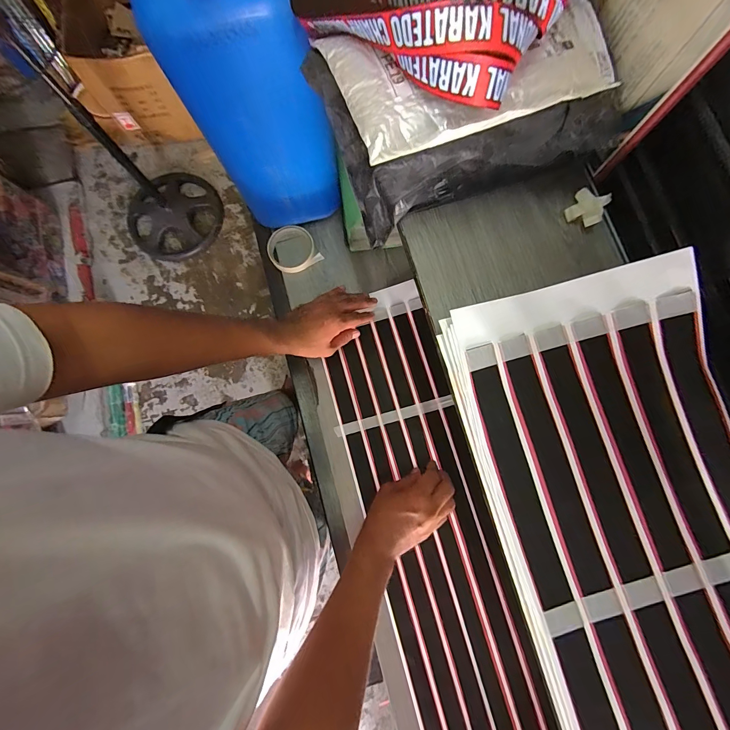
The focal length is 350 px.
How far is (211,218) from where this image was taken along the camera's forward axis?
1573 mm

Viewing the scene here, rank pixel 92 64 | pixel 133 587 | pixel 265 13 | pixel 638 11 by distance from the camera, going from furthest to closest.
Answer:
1. pixel 92 64
2. pixel 265 13
3. pixel 638 11
4. pixel 133 587

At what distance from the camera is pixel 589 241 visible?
359 mm

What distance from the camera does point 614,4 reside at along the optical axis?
0.297 m

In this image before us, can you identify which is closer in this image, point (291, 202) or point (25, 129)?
point (291, 202)

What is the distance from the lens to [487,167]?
1.067ft

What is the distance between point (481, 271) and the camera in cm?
34.9

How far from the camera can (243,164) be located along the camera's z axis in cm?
53.3

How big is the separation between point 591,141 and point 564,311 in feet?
0.482

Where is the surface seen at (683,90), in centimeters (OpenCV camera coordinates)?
(24.3, -20.9, 26.7)

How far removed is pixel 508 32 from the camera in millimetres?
219

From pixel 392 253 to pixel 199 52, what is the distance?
1.262 feet

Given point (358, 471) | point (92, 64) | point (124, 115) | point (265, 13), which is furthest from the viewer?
point (124, 115)

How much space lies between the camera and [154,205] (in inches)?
60.33

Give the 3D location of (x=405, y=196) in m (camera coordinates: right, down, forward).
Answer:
(0.039, -0.162, 0.337)

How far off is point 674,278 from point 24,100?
2432mm

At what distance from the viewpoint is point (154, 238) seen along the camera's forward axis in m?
1.569

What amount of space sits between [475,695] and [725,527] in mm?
631

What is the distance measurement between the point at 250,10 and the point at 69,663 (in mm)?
517

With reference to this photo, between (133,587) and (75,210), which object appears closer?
(133,587)

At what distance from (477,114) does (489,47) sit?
5.1 centimetres

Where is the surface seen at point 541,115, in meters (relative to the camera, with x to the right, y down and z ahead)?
(0.141, -0.199, 0.280)

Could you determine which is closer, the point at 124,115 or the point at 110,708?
the point at 110,708
